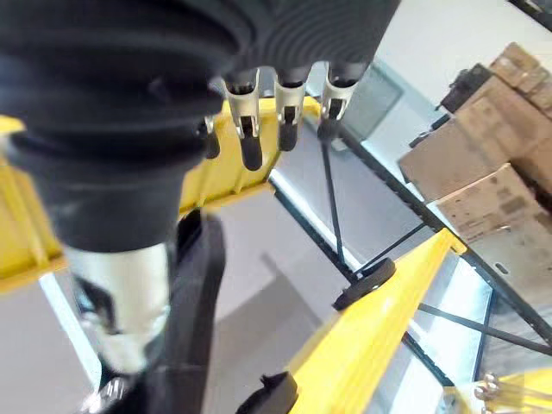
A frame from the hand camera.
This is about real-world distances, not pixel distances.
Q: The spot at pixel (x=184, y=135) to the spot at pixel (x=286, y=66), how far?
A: I get 4 cm.
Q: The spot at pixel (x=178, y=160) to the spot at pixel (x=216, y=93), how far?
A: I get 2 cm.
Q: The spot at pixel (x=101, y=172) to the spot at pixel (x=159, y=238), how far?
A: I get 2 cm.
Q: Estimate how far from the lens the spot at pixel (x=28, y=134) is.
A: Maybe 5 cm.
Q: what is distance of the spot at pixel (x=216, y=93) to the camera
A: The depth is 7 cm.
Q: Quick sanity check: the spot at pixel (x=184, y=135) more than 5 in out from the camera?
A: no
